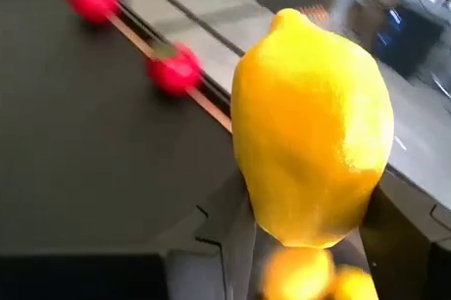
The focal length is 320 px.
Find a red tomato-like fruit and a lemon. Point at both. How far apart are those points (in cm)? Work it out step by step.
Red tomato-like fruit: pixel (174, 68), depth ≈ 42.9 cm
Lemon: pixel (313, 110), depth ≈ 8.1 cm
Gap in the image plane ≈ 15.8 cm
Depth gap = 42.9 - 8.1 = 34.8 cm
Distance = sqrt(gap in the image plane^2 + depth gap^2) = sqrt(15.8^2 + 34.8^2) = 38.2 cm
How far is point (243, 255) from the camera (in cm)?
8.1
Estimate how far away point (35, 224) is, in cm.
28.9
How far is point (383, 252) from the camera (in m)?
0.08
